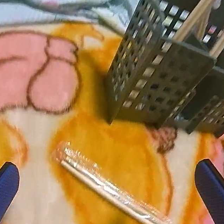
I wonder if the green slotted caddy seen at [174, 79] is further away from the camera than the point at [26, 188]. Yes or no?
Yes

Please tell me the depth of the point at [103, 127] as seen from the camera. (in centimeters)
21.7 centimeters.

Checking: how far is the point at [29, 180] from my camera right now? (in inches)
6.1 inches, roughly.

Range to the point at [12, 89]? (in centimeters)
Roughly 20.0 centimeters from the viewpoint.

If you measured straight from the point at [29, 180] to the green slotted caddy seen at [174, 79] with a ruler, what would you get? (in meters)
Around 0.152 meters, point to point.

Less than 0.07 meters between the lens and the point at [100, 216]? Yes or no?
No

